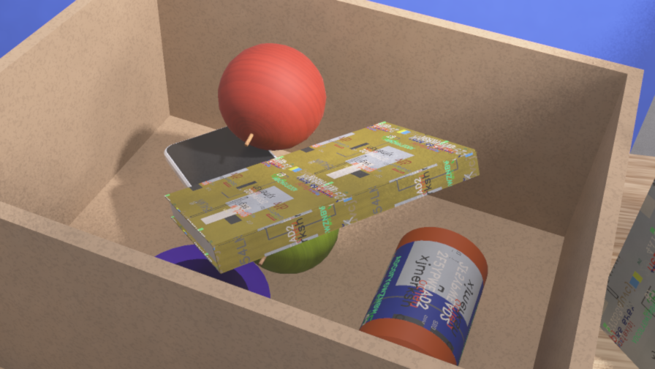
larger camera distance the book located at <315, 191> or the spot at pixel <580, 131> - the spot at pixel <580, 131>
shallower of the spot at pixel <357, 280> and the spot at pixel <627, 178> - the spot at pixel <357, 280>
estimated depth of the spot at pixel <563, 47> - 40.2 inches
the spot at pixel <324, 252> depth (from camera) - 22.3 inches
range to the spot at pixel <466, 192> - 26.0 inches
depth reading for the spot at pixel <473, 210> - 26.2 inches
